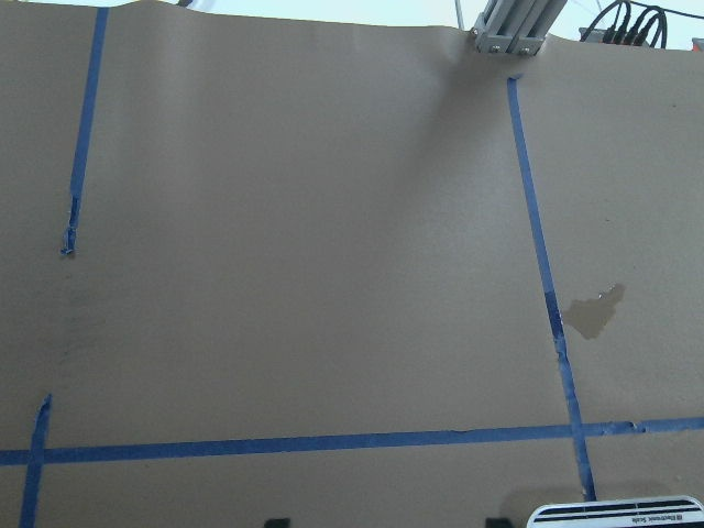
From the viewpoint of this photo, pixel (116, 433) is 36.1 centimetres away.
Taking depth into account, pixel (303, 201) and pixel (537, 498) are 30.1 centimetres apart.
Ranking pixel (537, 498) and pixel (290, 40) by depth, the farther comes out as pixel (290, 40).
From the lens, pixel (607, 158) is about 50.6 centimetres away.
Measured from the camera, pixel (303, 201) is 44.3 centimetres away.
